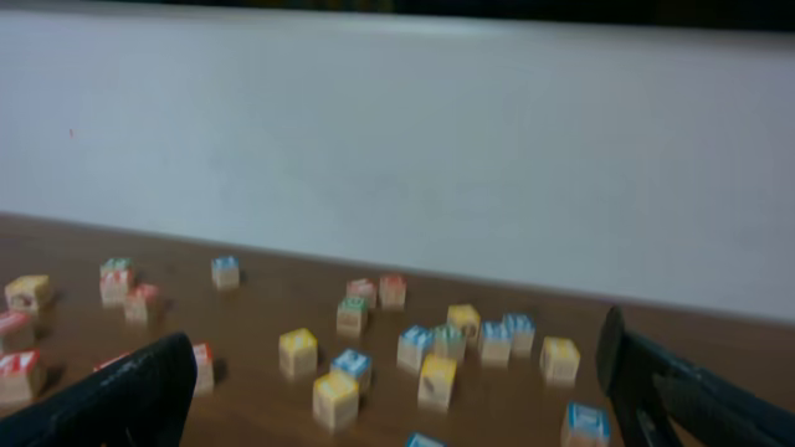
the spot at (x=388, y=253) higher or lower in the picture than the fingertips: higher
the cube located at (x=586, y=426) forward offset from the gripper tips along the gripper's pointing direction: 0.158 meters
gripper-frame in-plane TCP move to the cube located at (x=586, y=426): right by 0.158 meters; down by 0.218 meters
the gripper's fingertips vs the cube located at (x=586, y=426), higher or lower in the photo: higher
